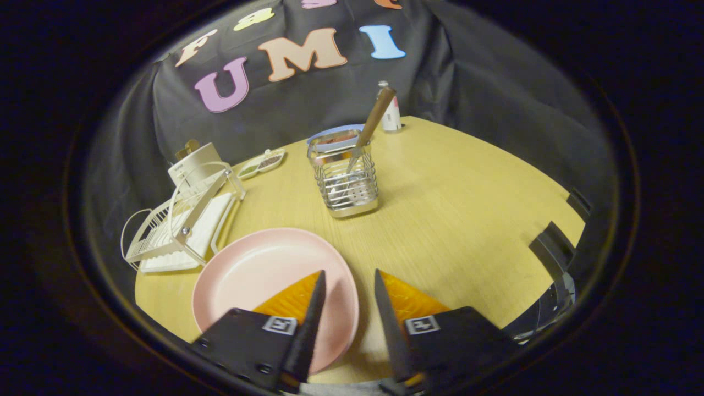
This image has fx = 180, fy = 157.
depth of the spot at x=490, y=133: 0.618 m
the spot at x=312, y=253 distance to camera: 0.199 m
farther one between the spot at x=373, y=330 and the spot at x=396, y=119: the spot at x=396, y=119
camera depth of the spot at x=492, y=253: 0.154 m
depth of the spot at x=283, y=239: 0.214 m
